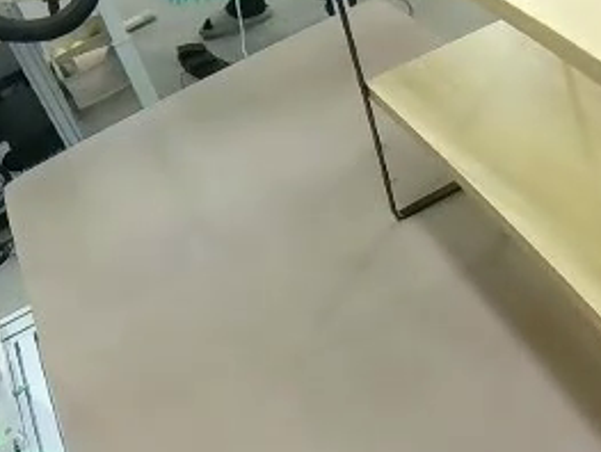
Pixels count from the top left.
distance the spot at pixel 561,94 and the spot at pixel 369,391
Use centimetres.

29.0cm

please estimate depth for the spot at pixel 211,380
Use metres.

0.733m

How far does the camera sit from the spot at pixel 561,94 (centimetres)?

63.8cm

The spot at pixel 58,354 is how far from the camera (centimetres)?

80.7cm

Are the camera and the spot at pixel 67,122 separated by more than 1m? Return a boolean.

True

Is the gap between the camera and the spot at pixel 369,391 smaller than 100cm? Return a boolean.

True

